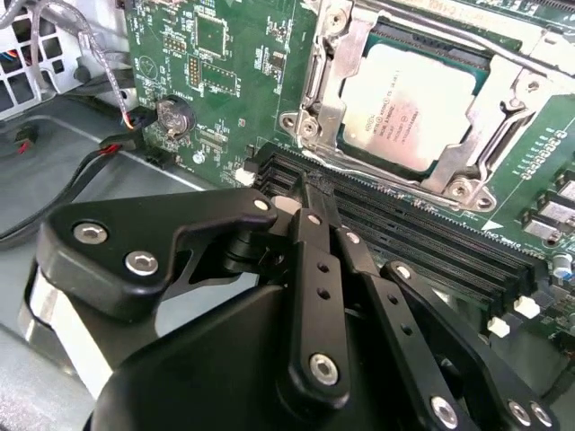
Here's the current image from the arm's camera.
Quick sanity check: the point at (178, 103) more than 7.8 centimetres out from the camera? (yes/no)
Yes.

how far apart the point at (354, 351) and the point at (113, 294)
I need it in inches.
About 2.1 inches, straight-line.

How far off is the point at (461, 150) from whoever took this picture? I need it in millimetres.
Somewhere near 135 millimetres.

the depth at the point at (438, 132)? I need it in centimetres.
Maybe 13.4 centimetres.

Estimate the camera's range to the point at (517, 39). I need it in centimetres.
The point at (517, 39) sits about 11.1 centimetres away.

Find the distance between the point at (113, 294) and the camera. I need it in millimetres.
The depth is 67 millimetres.

